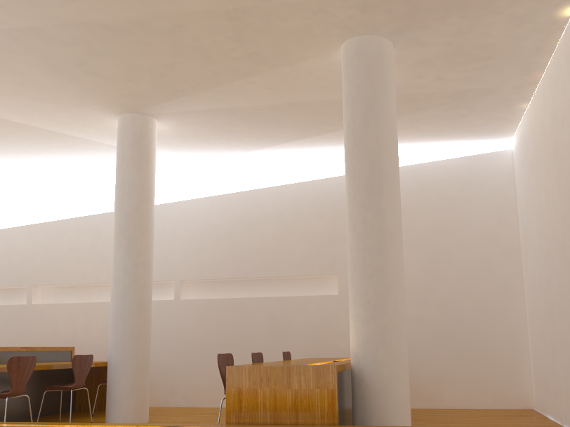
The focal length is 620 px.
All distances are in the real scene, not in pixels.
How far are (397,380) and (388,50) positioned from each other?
101 inches

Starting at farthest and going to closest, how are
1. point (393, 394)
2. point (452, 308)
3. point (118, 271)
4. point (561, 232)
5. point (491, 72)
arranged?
point (452, 308)
point (118, 271)
point (491, 72)
point (561, 232)
point (393, 394)

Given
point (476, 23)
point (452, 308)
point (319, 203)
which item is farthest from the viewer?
point (319, 203)

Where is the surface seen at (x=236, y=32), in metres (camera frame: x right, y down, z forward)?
(-0.39, -1.45, 5.02)

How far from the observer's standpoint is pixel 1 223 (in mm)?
9240

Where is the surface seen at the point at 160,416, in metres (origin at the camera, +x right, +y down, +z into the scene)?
(-1.38, 2.25, 6.85)

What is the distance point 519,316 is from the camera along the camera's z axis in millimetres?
7299

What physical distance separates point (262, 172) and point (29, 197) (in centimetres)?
355

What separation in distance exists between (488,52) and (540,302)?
272 cm

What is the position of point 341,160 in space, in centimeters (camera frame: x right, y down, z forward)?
(75, -71, 830)

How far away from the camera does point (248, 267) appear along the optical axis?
8.15 meters

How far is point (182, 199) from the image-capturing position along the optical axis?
8.69m

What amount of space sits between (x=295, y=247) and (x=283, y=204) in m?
0.60

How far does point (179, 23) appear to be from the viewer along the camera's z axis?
493 centimetres

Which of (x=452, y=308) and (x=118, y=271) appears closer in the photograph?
(x=118, y=271)

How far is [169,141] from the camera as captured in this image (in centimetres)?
772

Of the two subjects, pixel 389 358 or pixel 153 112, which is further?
pixel 153 112

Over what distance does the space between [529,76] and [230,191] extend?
4.22 metres

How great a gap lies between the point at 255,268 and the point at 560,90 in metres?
4.38

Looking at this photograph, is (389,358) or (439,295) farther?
(439,295)

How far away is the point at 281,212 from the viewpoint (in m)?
8.20

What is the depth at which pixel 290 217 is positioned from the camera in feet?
26.8

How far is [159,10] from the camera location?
4744 millimetres
